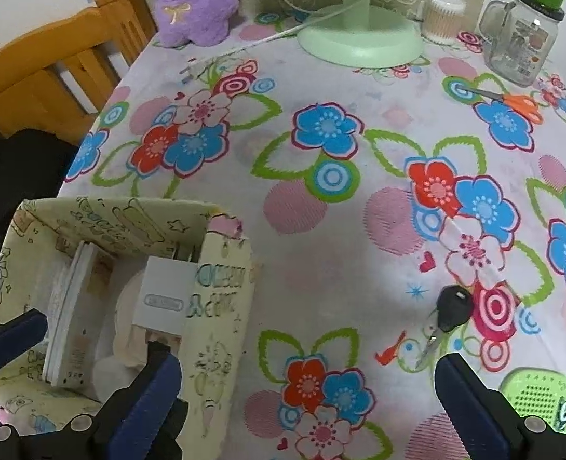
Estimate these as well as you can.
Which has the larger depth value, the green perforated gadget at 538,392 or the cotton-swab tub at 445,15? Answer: the cotton-swab tub
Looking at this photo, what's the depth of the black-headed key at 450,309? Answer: 221 mm
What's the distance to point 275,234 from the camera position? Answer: 269 mm
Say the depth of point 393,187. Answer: 275 mm
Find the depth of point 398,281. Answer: 239 mm
